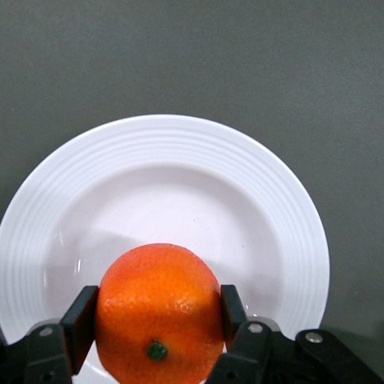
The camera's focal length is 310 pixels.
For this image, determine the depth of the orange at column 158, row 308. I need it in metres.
0.131 m
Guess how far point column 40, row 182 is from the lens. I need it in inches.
7.4 in
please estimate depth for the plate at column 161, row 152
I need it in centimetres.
19.3 cm
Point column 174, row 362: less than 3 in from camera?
no
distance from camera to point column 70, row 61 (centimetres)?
20.4 cm
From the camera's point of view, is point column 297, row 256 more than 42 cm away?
no
